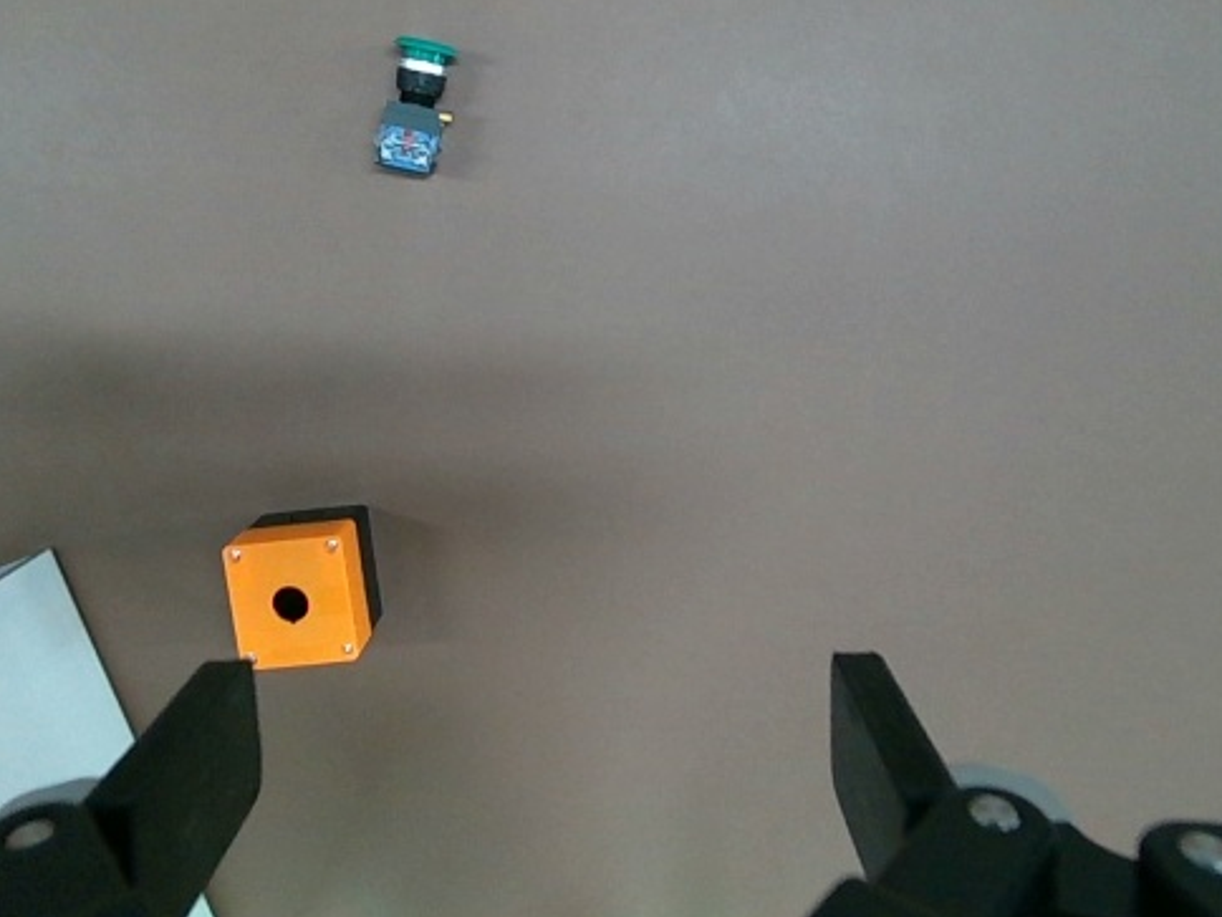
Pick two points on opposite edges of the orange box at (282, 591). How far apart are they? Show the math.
Real size ≈ 8.6 cm
Endpoints: (230, 598), (375, 579)
Size in the image = √((375 - 230)² + (598 - 579)²) = 146 px
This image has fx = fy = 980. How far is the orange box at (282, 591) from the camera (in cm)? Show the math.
Depth = focal length × real size / size in the image = 980 × 8.6 / 146 = 57.7 cm
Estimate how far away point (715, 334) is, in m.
0.623
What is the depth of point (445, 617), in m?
0.648
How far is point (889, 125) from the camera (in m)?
0.606
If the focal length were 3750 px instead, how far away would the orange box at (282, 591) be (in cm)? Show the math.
Depth = focal length × real size / size in the image = 3750 × 8.6 / 146 = 220.9 cm
